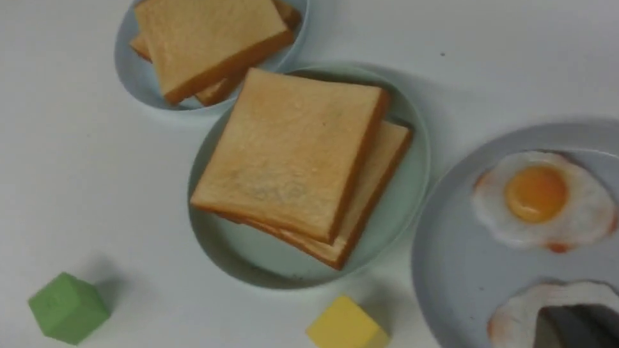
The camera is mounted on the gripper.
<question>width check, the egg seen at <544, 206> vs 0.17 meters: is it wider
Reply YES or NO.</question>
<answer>NO</answer>
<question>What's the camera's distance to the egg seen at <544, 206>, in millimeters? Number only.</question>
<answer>372</answer>
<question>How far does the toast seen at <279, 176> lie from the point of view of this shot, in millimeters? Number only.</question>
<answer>400</answer>
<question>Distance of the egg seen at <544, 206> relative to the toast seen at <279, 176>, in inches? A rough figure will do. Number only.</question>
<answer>7</answer>
